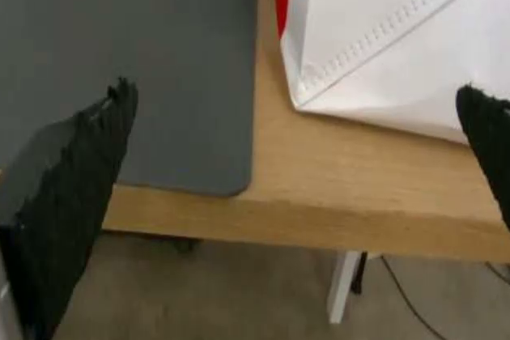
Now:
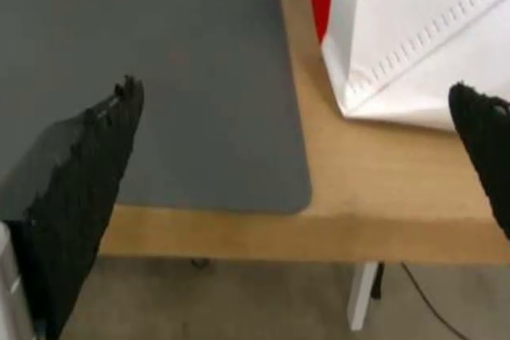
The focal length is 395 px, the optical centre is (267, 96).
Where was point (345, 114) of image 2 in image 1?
[296, 107]
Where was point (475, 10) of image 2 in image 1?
[418, 16]
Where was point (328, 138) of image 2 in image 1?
[277, 129]
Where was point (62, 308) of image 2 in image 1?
on the gripper
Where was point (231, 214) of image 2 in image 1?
[174, 193]
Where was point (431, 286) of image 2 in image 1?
[412, 284]
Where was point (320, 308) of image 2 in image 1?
[301, 299]
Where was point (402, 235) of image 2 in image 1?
[335, 223]
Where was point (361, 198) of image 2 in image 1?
[298, 186]
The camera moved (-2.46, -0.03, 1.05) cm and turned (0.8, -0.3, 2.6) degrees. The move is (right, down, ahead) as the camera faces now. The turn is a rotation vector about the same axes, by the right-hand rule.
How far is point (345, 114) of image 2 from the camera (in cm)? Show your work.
Same point in image 1: (296, 107)
Lens distortion: small
Corrected for the turn = (296, 107) rotated by (-0.8, 0.3, -2.6) degrees = (299, 111)
Disparity in x = 299 − 345 = -46 px
Pixels from centre = 299 − 267 = 32 px
Depth = (focal length × move right − pixels from centre × move ahead) / disparity = (395 × (-2.46) − 32 × 1.05) / (-46) = (-971.7 − 33.6) / (-46) = -1005.3 / (-46) = 21.9 cm
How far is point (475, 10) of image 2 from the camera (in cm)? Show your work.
Same point in image 1: (418, 16)
Lens distortion: small, but non-square pixels can throw off triangulation
Depth by eye ≈ 19.3 cm
